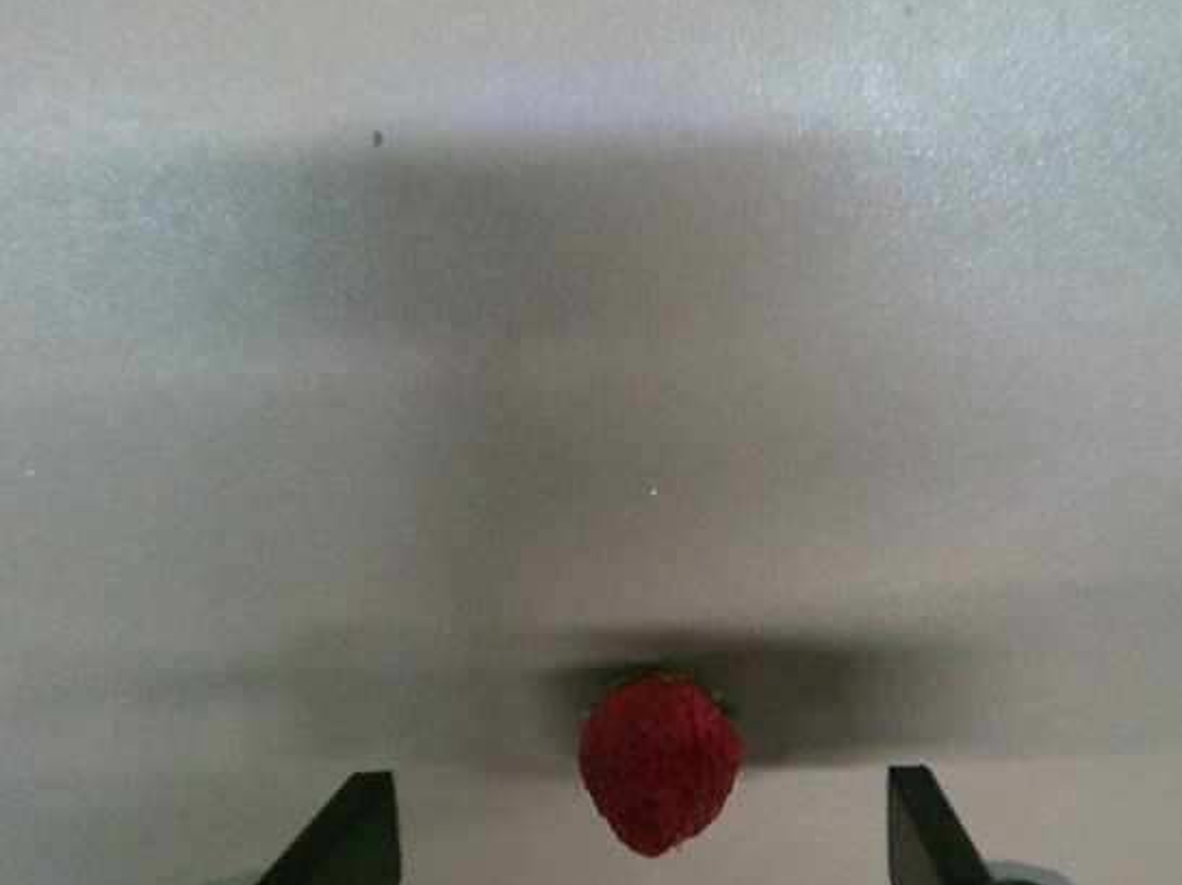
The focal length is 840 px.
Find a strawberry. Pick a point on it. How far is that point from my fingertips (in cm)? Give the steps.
Where the fingertips would meet: pixel (644, 786), depth ~ 16.4 cm
Strawberry: pixel (658, 747), depth ~ 15.4 cm
Ahead = object depth - fingertip depth = 15.4 - 16.4 = -1.0 cm
Right of the fingertips ~ 0.3 cm
Down from the fingertips ~ -1.1 cm
Total distance = sqrt(ahead**2 + right**2 + down**2) = sqrt((-1.0)**2 + 0.3**2 + (-1.1)**2) = 1.5 cm
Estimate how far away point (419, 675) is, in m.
0.174
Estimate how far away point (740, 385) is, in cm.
15.2
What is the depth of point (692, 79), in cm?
13.5
